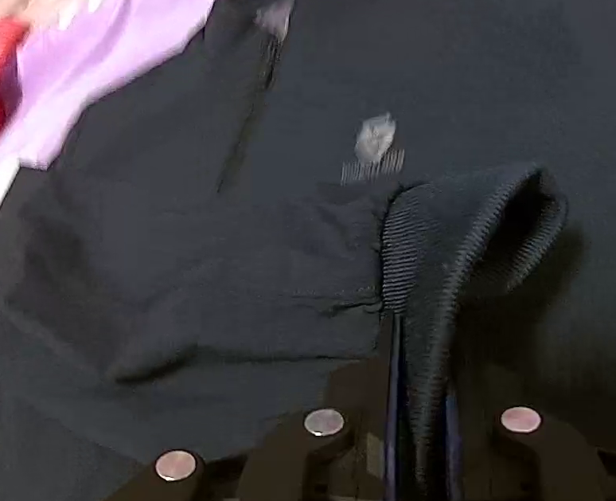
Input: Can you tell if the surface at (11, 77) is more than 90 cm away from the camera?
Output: no
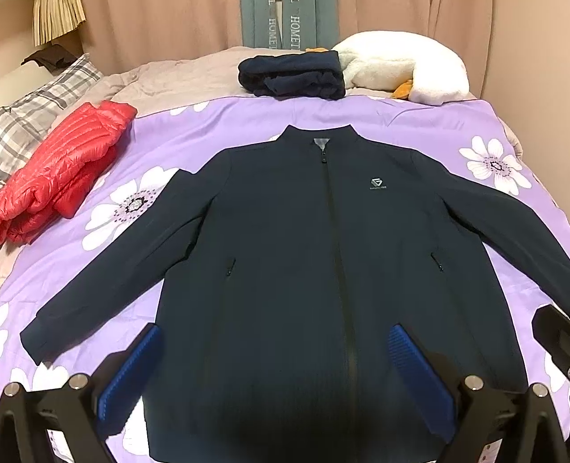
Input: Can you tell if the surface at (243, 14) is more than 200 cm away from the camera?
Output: no
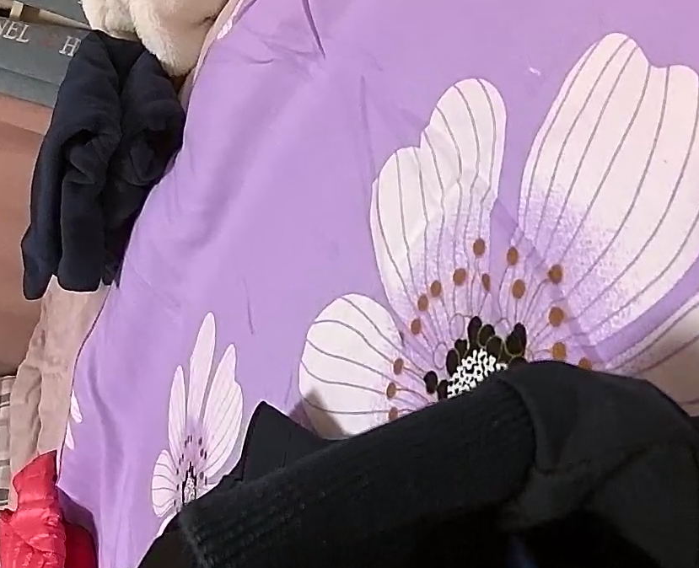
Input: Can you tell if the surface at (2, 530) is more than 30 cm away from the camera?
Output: yes
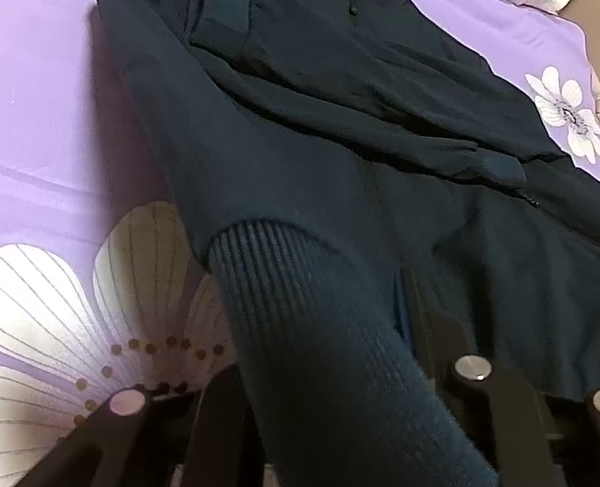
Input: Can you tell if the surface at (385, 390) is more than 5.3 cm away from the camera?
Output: yes
